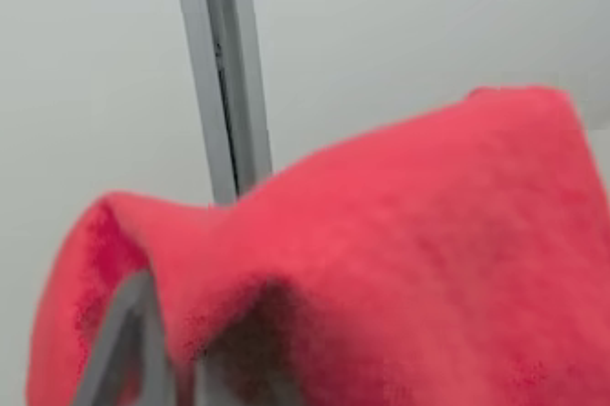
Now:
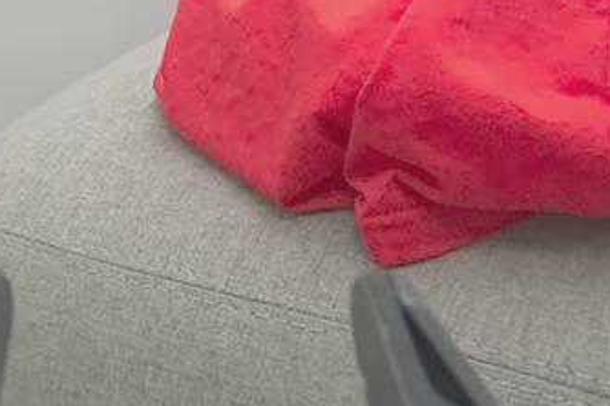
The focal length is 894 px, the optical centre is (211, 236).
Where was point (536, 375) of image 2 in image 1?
out of view
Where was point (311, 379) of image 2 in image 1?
out of view
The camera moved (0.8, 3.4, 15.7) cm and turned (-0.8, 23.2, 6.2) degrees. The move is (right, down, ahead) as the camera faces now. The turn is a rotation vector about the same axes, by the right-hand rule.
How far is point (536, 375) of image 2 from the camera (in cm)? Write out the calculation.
Same point in image 1: out of view, so can't triangulate
Depth by eye ≈ 26.0 cm
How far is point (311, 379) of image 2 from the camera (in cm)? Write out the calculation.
Same point in image 1: out of view, so can't triangulate
Depth by eye ≈ 28.8 cm
